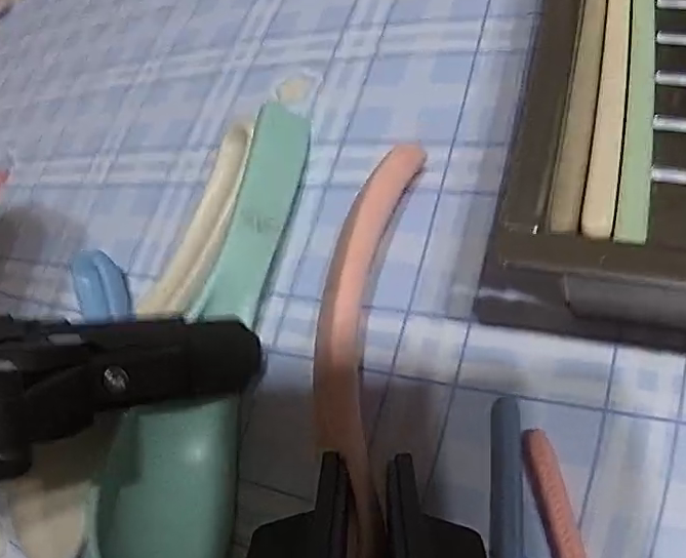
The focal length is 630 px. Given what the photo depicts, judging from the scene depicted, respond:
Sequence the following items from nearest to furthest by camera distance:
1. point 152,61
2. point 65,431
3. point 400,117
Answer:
point 65,431 → point 400,117 → point 152,61

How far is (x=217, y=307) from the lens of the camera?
0.549 ft

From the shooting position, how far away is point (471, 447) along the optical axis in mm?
135

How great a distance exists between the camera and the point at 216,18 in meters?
0.25

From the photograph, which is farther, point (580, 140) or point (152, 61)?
point (152, 61)

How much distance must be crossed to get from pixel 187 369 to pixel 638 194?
114 mm

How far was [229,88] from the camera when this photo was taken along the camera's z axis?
0.741 ft

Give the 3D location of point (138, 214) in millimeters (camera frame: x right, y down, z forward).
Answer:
(-73, -23, 217)

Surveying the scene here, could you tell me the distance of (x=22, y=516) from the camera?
184 mm

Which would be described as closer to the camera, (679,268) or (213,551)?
(679,268)

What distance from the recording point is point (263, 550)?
91 mm

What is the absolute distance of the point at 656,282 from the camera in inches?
3.67

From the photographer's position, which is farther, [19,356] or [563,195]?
[563,195]

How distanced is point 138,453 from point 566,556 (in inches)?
4.21

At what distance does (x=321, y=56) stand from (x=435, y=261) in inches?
3.77

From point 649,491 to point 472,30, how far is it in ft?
0.48

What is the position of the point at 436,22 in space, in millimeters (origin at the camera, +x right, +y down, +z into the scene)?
(30, -85, 196)

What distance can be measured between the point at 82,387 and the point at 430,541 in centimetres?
7.3

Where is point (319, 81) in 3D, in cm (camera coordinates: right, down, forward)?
(-0.8, -6.7, 20.6)

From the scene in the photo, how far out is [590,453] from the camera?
12.3cm

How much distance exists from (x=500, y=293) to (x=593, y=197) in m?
0.03

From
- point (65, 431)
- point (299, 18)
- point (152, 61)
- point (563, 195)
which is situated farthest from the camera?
point (152, 61)

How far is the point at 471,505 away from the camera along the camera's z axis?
0.13 metres
